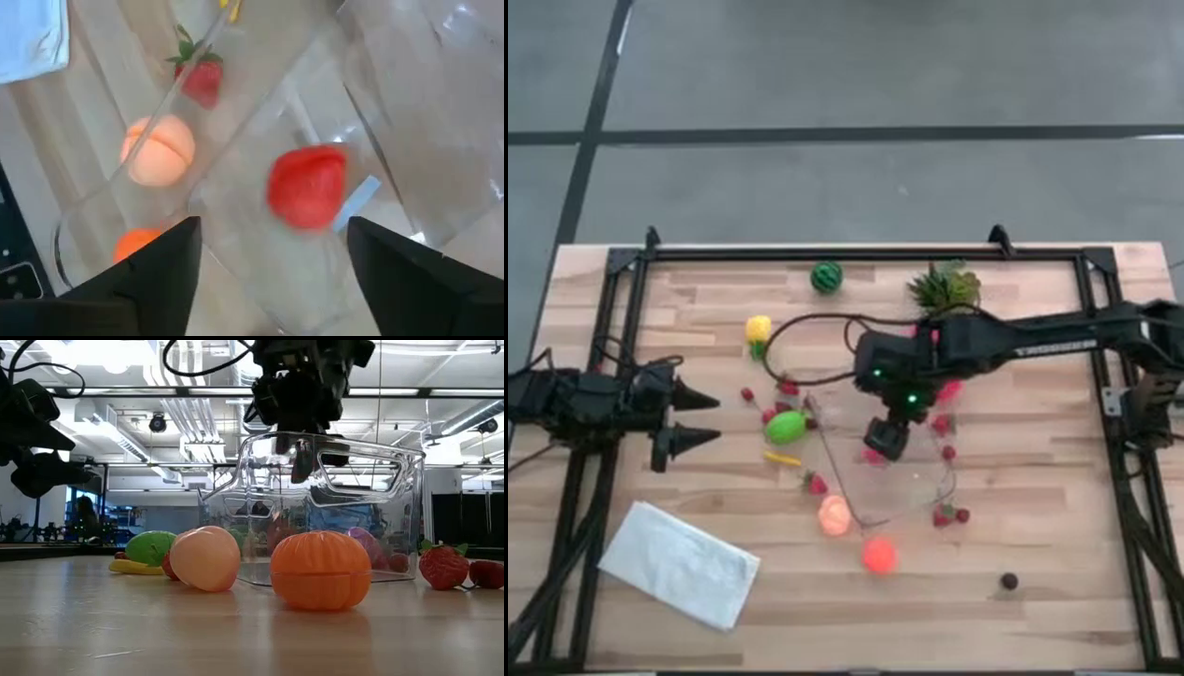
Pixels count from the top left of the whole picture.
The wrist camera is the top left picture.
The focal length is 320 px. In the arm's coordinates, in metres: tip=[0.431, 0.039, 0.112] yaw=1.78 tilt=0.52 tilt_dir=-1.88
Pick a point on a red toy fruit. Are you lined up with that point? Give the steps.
Red toy fruit: at (307, 187)
Going straight down, the gripper lands at: (336, 193)
Gap right in the picture ≈ -0.015 m
Gap up in the picture ≈ 0.004 m
Picture right, in the arm's axes = (cos(yaw), sin(yaw)) = (cos(1.78), sin(1.78)) = (-0.208, 0.978)
Picture up, in the arm's axes = (-sin(yaw), cos(yaw)) = (-0.978, -0.208)
Move = gap right * picture right + gap up * picture up = -0.015 * (-0.208, 0.978) + 0.004 * (-0.978, -0.208) = (-0.001, -0.016) m
New position = tip + move = (0.431, 0.039) + (-0.001, -0.016) = (0.430, 0.023) m
Distance to move = sqrt((-0.001)^2 + (-0.016)^2) = 0.016 m
Lined up (within 0.02 m)? 0.016 < 0.02, so yes
